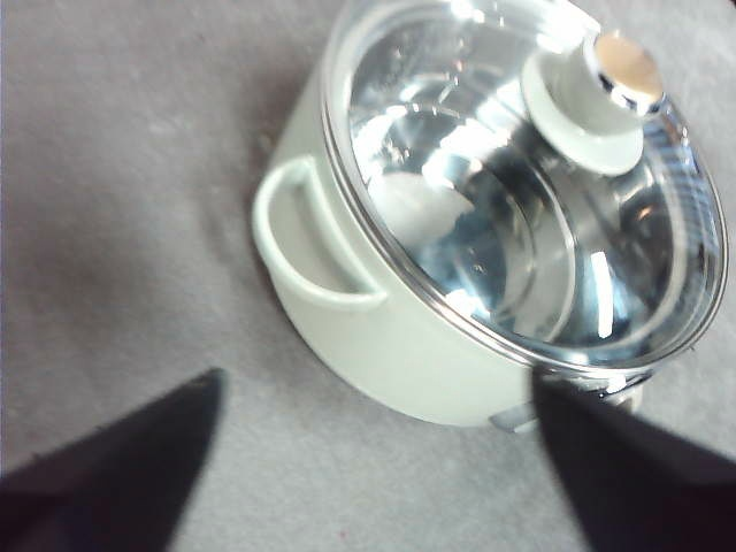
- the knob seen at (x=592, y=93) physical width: 2.1 inches
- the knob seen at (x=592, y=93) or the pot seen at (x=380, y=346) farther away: the pot
